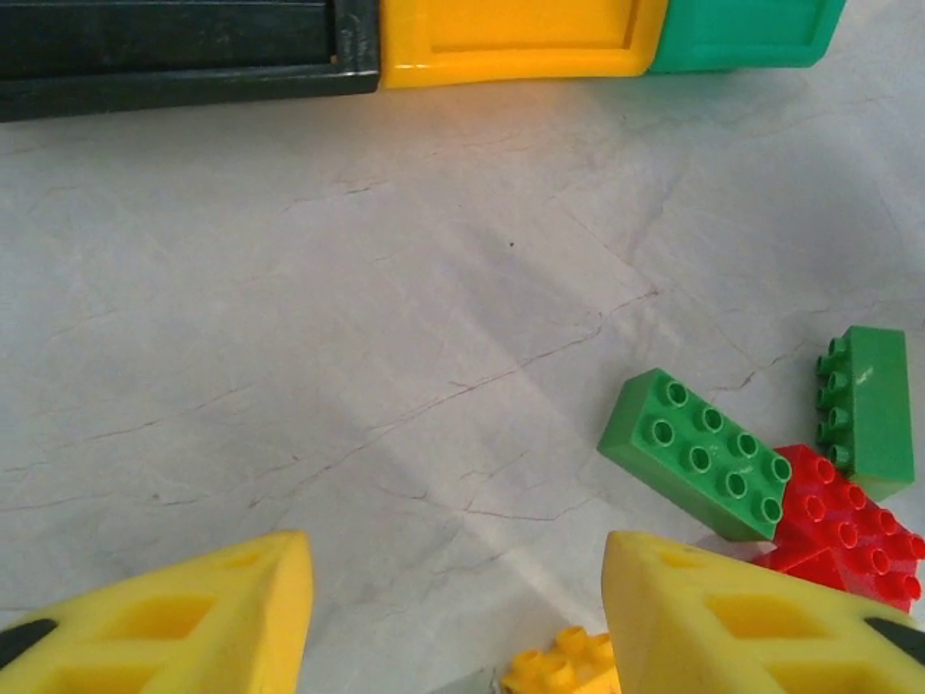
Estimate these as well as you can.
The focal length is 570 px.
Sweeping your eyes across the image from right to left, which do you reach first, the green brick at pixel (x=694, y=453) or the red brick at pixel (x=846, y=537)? the red brick
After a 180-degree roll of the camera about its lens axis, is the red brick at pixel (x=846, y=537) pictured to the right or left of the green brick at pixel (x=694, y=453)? left
